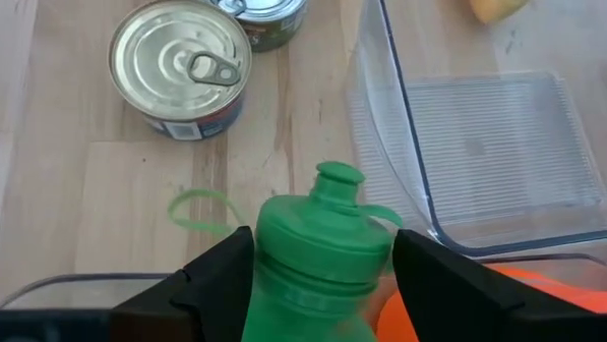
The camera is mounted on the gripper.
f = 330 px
[request] I'm teleoperating. How do I nudge the gripper in its own frame to get to the green bottle at 321,274?
[reply] To touch the green bottle at 321,274, the robot must shift its gripper 0.1 cm left, 0.4 cm down and 1.3 cm back.
